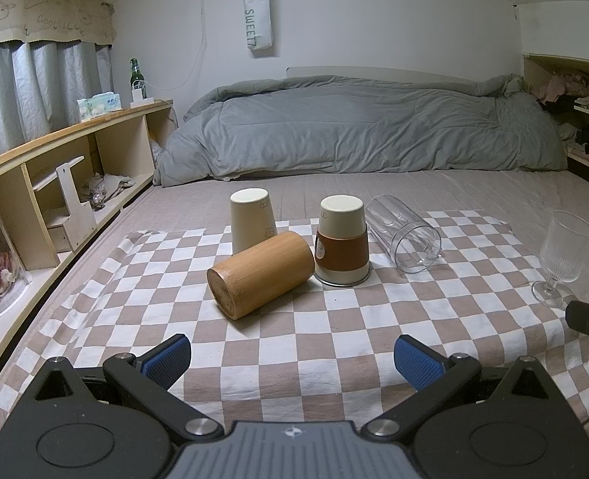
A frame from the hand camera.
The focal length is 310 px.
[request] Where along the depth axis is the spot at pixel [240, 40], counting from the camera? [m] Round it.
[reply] Roughly 1.19m
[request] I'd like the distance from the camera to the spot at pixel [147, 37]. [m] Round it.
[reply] Roughly 1.13m
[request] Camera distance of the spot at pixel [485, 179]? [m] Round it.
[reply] Roughly 1.00m
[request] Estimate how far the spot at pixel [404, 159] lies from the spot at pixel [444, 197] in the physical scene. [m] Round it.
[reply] Roughly 0.29m
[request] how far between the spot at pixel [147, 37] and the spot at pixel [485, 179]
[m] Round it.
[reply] Roughly 1.61m
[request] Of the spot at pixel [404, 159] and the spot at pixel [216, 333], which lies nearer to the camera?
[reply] The spot at pixel [216, 333]
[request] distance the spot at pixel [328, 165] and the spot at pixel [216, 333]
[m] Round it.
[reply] Roughly 0.86m
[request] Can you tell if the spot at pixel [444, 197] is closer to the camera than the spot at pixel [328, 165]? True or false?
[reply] True
